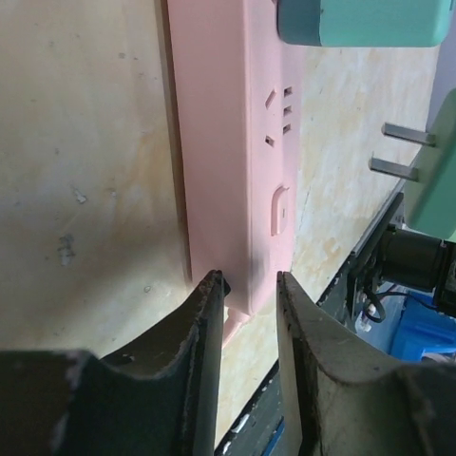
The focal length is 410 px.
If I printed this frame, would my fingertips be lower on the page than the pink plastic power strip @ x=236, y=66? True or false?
true
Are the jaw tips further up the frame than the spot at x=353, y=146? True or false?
false
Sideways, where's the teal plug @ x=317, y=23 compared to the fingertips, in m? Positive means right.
0.018
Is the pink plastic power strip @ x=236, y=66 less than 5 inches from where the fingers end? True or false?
true
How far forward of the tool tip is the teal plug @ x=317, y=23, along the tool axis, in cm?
3.3
